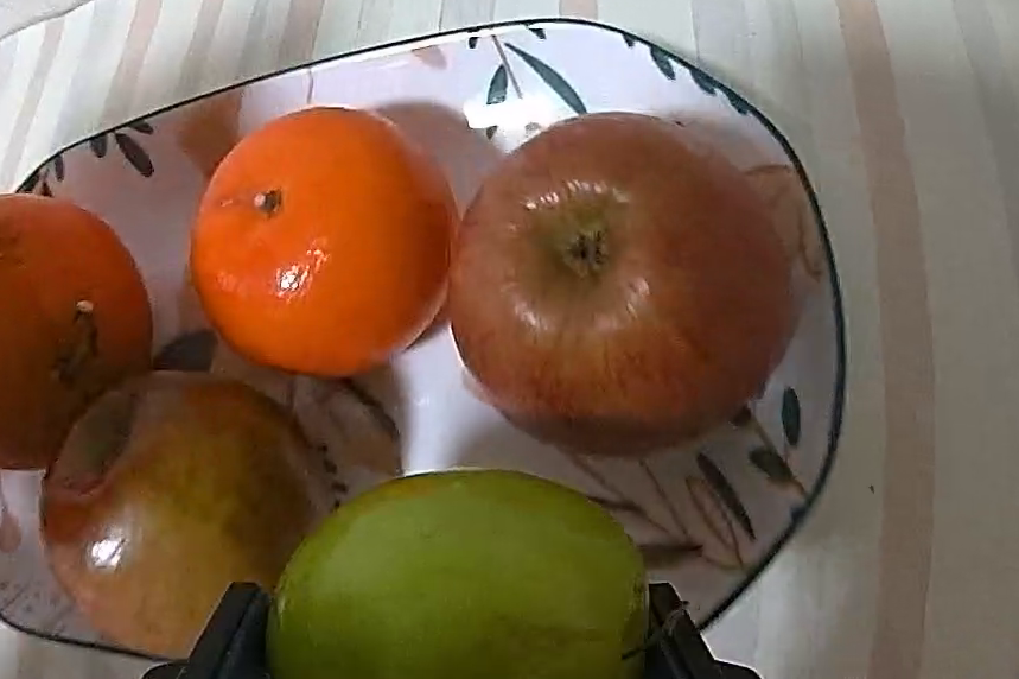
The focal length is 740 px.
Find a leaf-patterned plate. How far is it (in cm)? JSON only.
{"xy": [713, 506], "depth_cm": 14.3}
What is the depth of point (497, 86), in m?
0.17
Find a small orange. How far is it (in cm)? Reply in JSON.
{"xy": [324, 222], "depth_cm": 14.1}
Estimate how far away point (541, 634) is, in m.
0.09
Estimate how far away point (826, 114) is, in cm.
16.4
